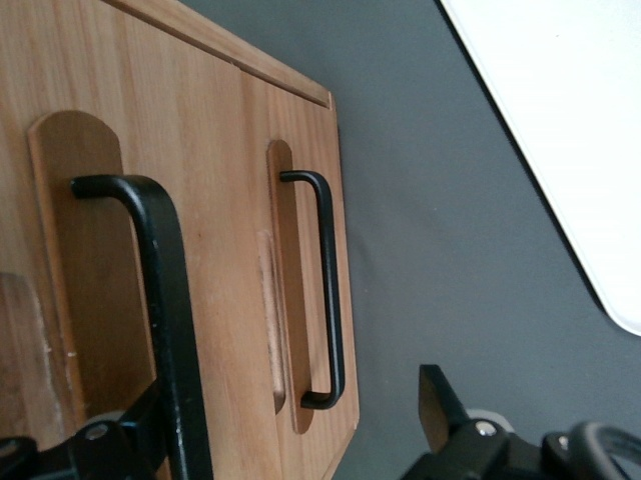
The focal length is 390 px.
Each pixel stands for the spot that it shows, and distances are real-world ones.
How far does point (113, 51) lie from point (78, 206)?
0.200 ft

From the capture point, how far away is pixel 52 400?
0.381 ft

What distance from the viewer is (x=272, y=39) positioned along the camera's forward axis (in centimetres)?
38.2

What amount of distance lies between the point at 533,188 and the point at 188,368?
0.306 m

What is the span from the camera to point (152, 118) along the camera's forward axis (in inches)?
6.16

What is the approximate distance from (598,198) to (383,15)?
0.238 metres

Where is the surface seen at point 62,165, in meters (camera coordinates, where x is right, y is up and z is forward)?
(-0.083, 0.024, 0.121)

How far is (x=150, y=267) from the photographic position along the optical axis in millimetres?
112

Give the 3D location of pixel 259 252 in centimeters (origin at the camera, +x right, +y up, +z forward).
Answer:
(-3.9, -0.7, 23.0)

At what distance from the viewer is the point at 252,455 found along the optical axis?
21.4 centimetres

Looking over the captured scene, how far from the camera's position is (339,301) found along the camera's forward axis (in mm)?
268

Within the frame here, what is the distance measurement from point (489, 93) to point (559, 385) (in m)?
0.260

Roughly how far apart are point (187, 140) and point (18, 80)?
6.9 cm

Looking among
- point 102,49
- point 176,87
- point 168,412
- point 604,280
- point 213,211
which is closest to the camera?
point 168,412

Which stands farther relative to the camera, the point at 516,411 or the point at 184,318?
the point at 516,411

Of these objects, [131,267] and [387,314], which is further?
[387,314]

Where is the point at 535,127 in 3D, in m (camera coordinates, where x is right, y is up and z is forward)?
(0.170, 0.092, 0.310)

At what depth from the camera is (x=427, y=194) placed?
352mm

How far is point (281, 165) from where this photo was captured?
25.9 centimetres

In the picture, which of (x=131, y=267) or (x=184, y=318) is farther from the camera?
(x=131, y=267)

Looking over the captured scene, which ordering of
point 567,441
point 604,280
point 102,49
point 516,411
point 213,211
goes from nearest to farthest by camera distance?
1. point 567,441
2. point 102,49
3. point 213,211
4. point 604,280
5. point 516,411

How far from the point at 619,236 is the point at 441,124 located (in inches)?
6.59

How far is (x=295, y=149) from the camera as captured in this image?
0.927ft
